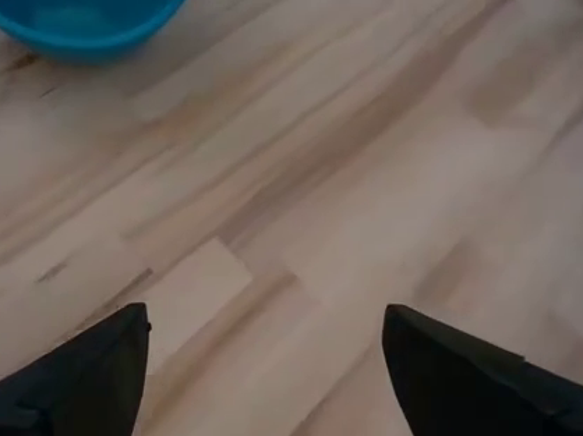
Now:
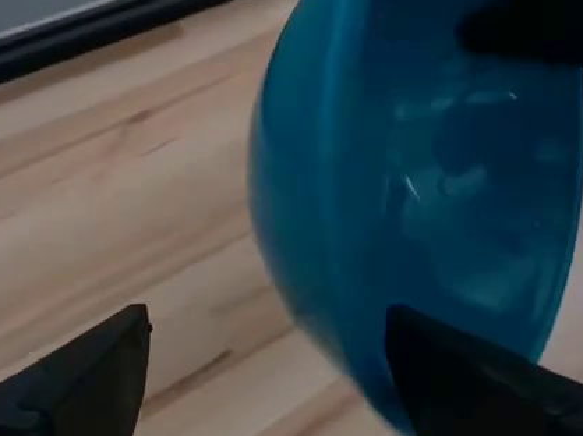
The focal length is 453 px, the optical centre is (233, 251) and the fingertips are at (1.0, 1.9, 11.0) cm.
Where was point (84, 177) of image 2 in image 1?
out of view
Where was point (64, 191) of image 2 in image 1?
out of view
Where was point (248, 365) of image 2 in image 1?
[169, 278]
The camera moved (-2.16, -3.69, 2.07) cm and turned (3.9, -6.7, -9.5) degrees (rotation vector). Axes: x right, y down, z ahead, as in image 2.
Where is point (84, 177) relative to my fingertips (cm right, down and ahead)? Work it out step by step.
In image 1: out of view, so can't triangulate
Estimated depth ≈ 30.8 cm
Right of the camera = (x - centre x) * depth / focal length = (84 - 233) * 30.8 / 453 = -10.1 cm
Down from the camera = (y - centre y) * depth / focal length = (177 - 251) * 30.8 / 453 = -5.0 cm
Offset = (right, down, depth) - fingertips = (-10.1, -5.0, 30.8) - (1.0, 1.9, 11.0) = (-11.1, -6.9, 19.8) cm
Would the fingertips close on that exact spot? no
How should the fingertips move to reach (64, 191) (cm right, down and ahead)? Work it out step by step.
In image 1: out of view, so can't triangulate
Estimated depth ≈ 30.4 cm
Right of the camera = (x - centre x) * depth / focal length = (64 - 233) * 30.4 / 453 = -11.3 cm
Down from the camera = (y - centre y) * depth / focal length = (191 - 251) * 30.4 / 453 = -4.0 cm
Offset = (right, down, depth) - fingertips = (-11.3, -4.0, 30.4) - (1.0, 1.9, 11.0) = (-12.3, -5.9, 19.4) cm
Would the fingertips close on that exact spot? no
